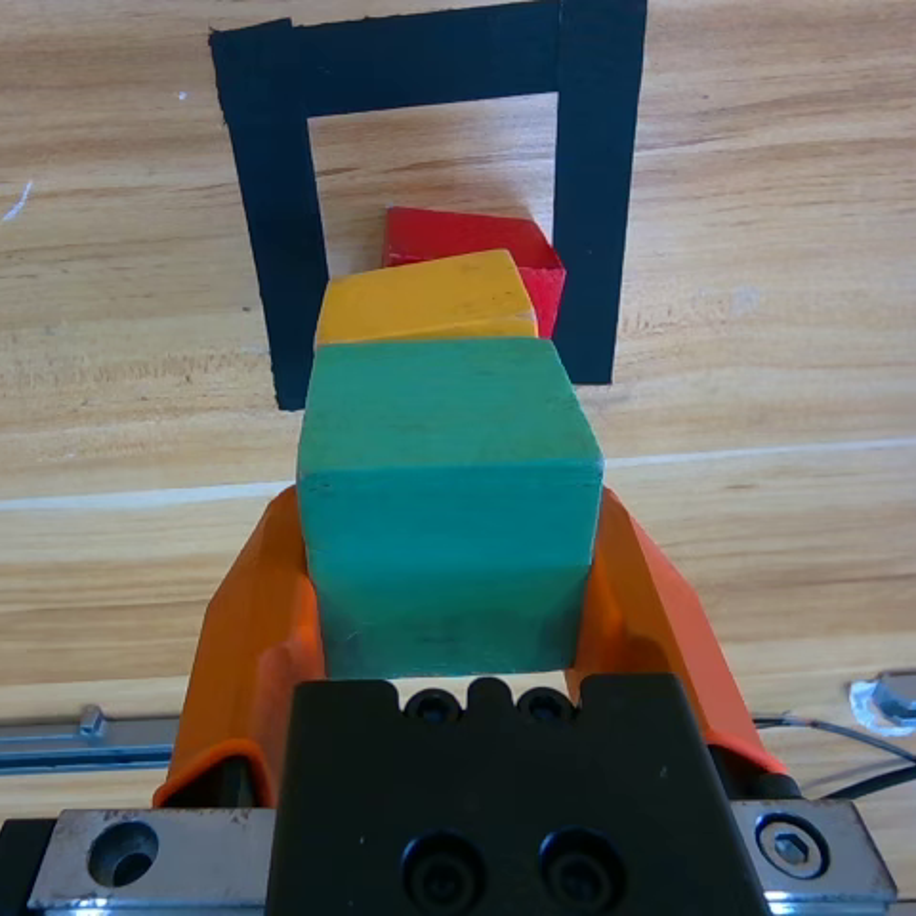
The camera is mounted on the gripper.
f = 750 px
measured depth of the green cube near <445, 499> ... 103 mm
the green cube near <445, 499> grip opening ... 41 mm
